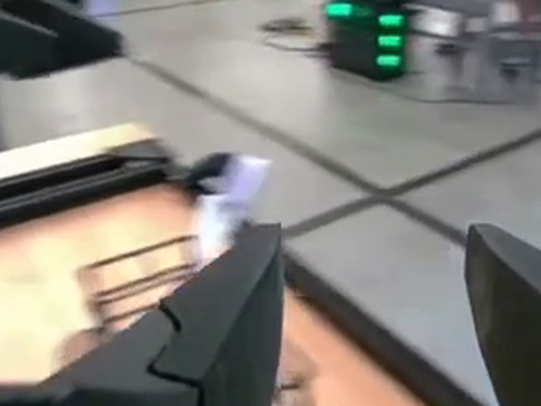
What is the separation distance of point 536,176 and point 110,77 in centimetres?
239.6

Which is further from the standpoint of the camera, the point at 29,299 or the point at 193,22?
the point at 193,22

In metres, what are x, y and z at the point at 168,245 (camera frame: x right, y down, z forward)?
(-0.091, 0.037, 0.583)

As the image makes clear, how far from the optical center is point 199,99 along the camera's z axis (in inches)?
130.17

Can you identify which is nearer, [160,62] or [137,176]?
[137,176]

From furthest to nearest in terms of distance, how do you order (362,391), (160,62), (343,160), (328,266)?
(160,62), (343,160), (328,266), (362,391)

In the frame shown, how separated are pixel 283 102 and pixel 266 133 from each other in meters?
0.406

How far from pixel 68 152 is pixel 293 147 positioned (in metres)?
2.042

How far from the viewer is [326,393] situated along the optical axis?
0.431 meters

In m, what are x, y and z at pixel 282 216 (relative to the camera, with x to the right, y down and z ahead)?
(0.047, 0.044, 2.258)

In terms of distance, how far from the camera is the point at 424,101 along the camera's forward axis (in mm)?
3237

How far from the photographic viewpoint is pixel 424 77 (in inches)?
141.13

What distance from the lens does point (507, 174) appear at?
8.181ft

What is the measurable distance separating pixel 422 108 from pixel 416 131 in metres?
0.327

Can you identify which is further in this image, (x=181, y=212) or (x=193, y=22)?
(x=193, y=22)

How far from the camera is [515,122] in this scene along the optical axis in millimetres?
2982

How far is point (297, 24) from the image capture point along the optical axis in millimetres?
4592

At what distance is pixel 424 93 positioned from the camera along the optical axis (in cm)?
335.6

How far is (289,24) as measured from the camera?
15.108ft

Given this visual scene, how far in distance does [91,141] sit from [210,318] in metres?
0.752

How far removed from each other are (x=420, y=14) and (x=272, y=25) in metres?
1.318

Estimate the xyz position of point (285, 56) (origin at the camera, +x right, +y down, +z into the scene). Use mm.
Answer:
(104, -939, 3932)

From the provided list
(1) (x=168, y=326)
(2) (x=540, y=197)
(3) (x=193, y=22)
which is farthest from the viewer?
(3) (x=193, y=22)
